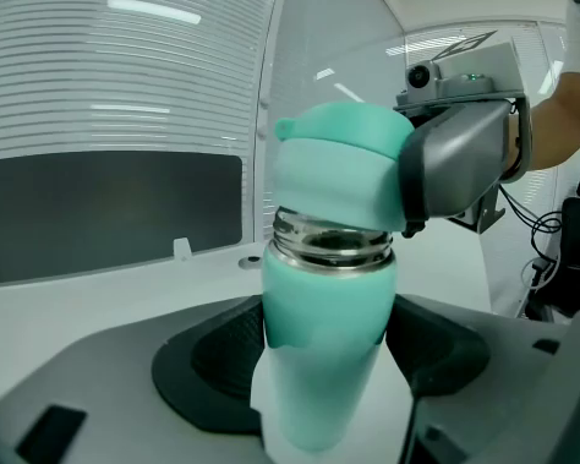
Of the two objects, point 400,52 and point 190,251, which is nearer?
point 190,251

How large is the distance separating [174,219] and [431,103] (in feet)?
1.63

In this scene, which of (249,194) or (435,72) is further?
(249,194)

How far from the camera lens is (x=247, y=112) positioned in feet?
1.57

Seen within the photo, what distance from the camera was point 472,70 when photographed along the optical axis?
2.15 inches

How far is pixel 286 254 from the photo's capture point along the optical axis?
0.06m

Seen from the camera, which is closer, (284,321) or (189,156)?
(284,321)

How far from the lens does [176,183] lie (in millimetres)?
394

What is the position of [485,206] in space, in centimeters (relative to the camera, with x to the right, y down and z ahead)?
(13.8, -1.4, 8.7)

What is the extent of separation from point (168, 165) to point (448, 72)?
19.16 inches

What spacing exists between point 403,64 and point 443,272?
1.67 meters

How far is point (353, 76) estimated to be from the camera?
67.1cm

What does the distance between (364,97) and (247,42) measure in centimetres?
65.5

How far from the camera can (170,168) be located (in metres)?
0.38

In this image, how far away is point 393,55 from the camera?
0.84 m

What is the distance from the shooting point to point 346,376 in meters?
0.07

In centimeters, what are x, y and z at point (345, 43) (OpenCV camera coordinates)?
(22.2, -88.7, 58.1)

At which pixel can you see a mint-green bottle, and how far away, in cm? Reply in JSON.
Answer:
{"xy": [328, 350], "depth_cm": 6.6}
